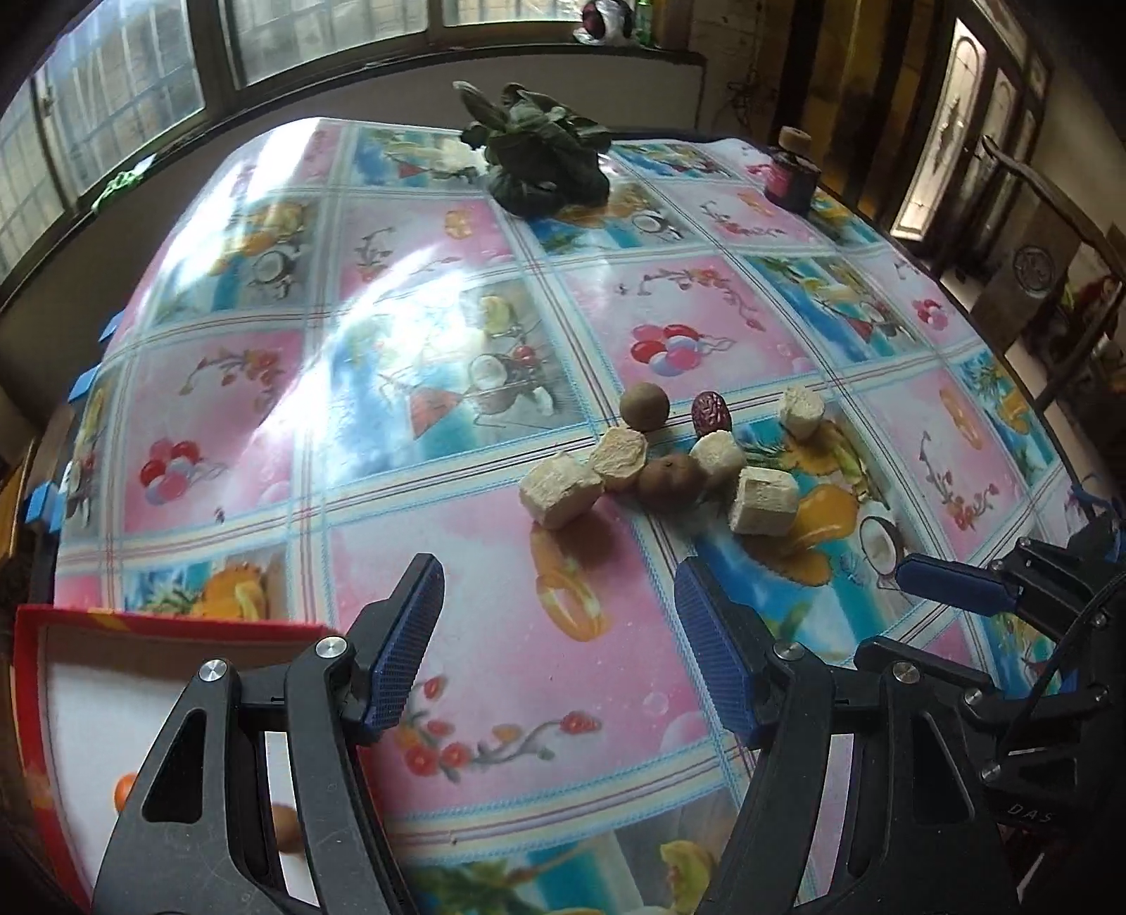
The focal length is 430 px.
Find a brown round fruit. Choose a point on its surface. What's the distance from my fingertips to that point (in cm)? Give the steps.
Where the fingertips would meet: at (557, 573), depth ≈ 13.1 cm
Brown round fruit: at (642, 408), depth ≈ 18.7 cm
Ahead = object depth - fingertip depth = 18.7 - 13.1 = 5.6 cm
Right of the fingertips ≈ 3.7 cm
Down from the fingertips ≈ -5.8 cm
Distance = √(ahead² + right² + down²) = √(5.6² + 3.7² + (-5.8)²) = 8.9 cm
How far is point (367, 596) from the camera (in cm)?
15.7
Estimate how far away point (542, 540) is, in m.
0.17
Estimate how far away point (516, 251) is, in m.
0.28
